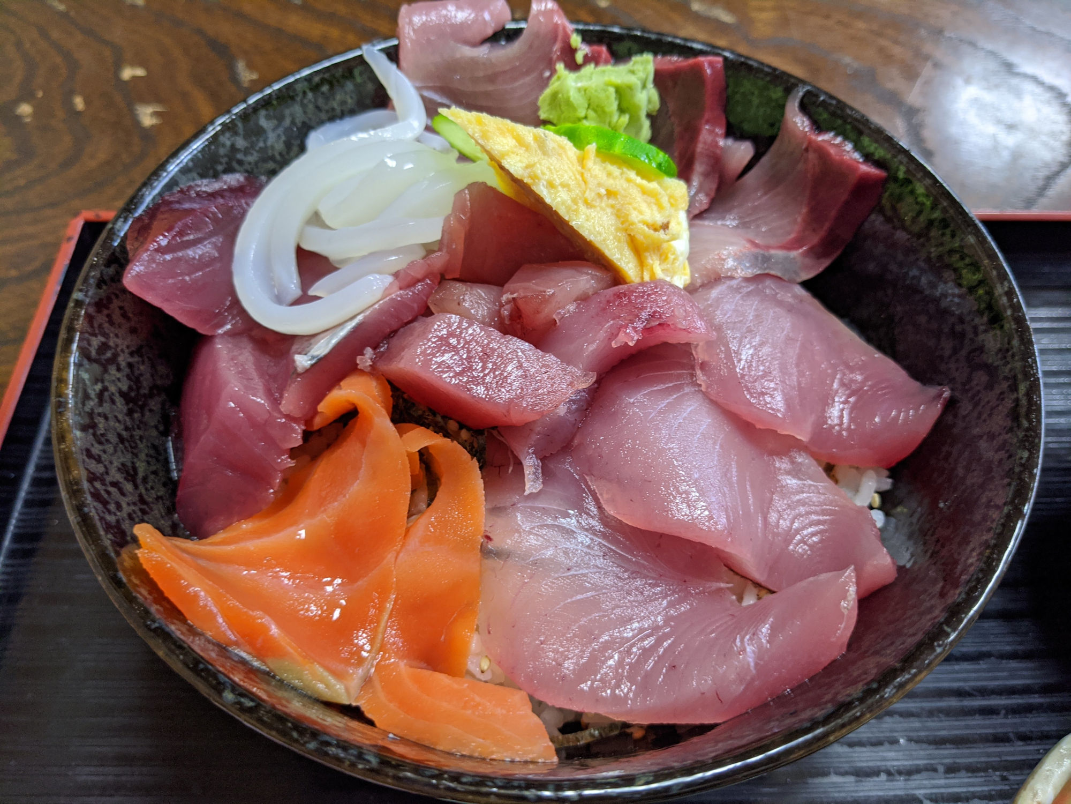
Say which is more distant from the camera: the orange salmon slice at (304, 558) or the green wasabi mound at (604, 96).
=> the green wasabi mound
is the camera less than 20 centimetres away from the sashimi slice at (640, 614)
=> yep
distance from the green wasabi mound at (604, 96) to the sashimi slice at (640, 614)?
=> 10.2 centimetres
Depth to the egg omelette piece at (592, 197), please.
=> 14.1 centimetres
